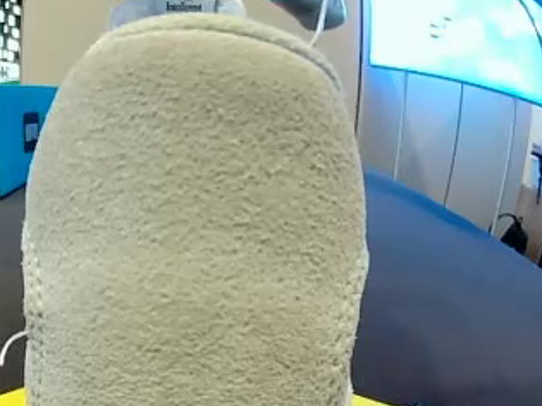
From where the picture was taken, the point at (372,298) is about 238 mm away.
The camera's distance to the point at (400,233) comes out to 390 mm.
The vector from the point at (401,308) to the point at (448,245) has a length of 187 mm.
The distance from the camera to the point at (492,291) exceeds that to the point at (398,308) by 47 mm.
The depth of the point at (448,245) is 375 mm.
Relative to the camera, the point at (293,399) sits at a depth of 55 mm.
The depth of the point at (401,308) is 228 mm.
